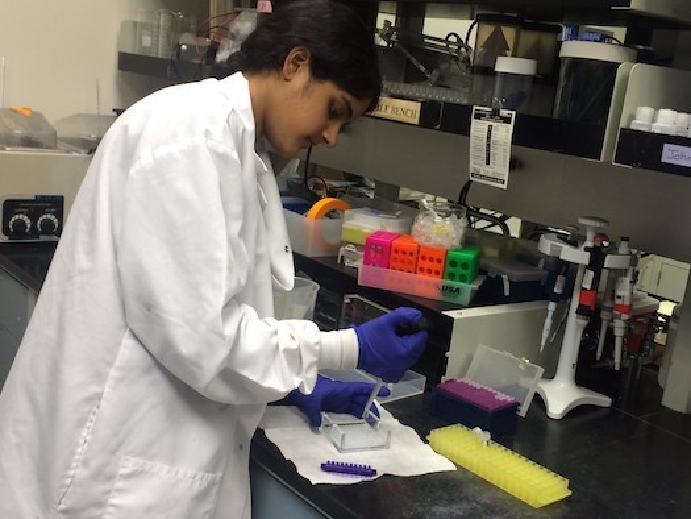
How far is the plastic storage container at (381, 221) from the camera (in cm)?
185.1
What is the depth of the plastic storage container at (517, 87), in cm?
162.2
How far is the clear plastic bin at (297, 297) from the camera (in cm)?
163.8
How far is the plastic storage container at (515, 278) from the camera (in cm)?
169.7
